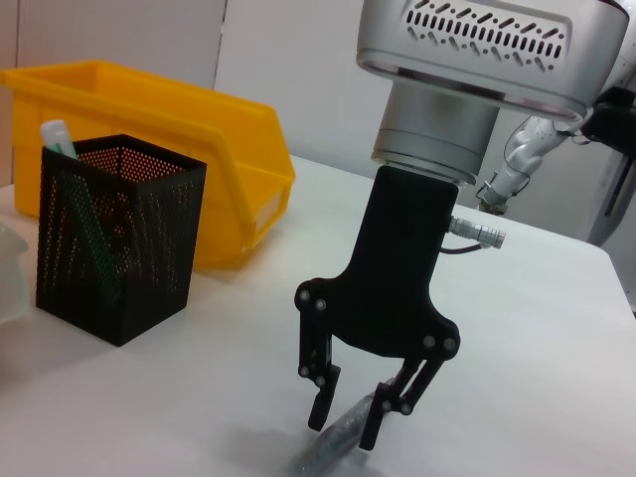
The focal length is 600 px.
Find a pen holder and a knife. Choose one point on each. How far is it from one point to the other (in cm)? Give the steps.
Pen holder: at (119, 238), depth: about 35.9 cm
Knife: at (338, 442), depth: about 33.4 cm
Offset across the image: about 17.0 cm
Depth offset = 35.9 - 33.4 = 2.5 cm
Distance = sqrt(offset across the image^2 + depth offset^2) = sqrt(17.0^2 + 2.5^2) = 17.2 cm
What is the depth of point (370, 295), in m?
0.287
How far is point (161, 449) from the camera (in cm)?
31.5
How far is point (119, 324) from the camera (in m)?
0.379
